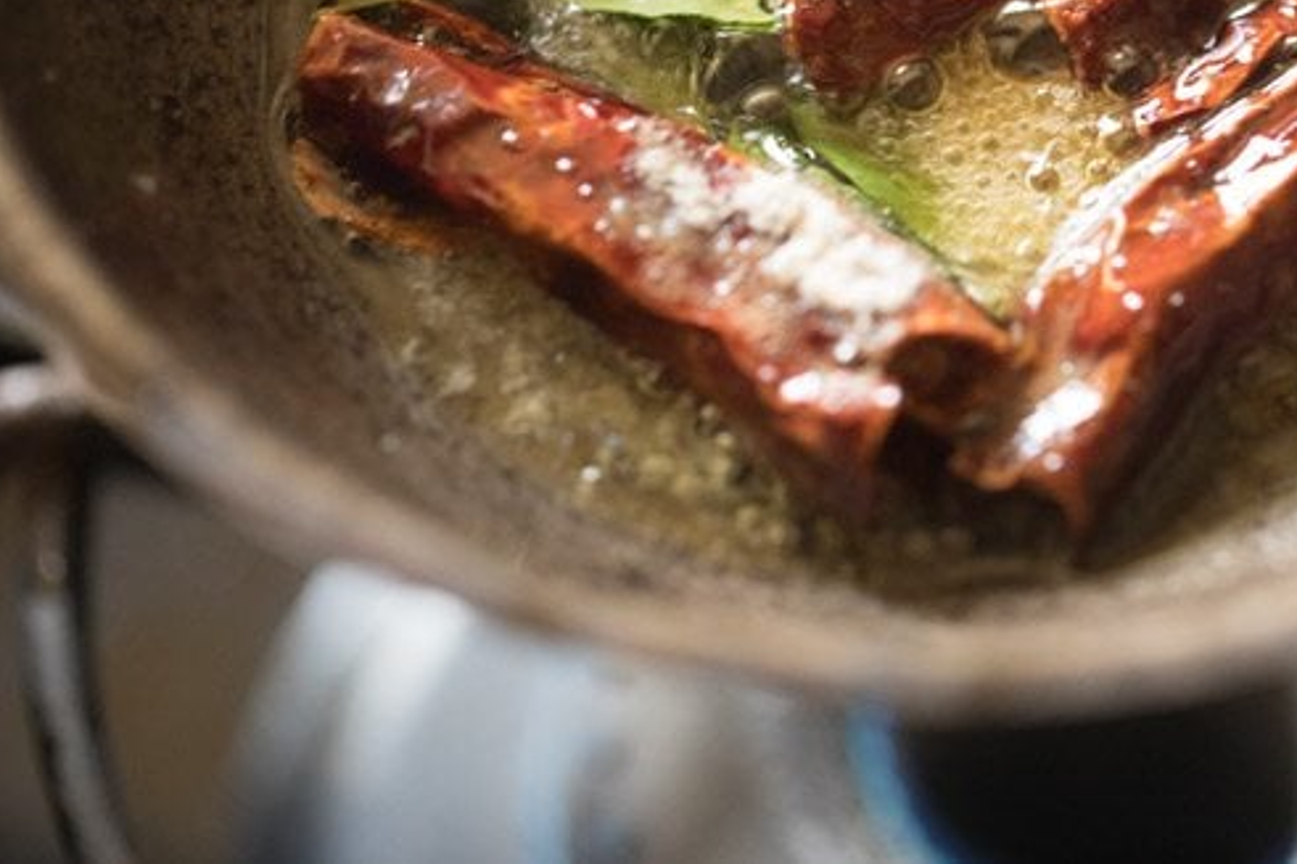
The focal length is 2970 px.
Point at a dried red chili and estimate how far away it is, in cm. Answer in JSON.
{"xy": [669, 239], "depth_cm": 17.9}
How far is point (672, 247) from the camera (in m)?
0.178
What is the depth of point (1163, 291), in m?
0.176
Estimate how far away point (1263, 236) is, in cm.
18.1
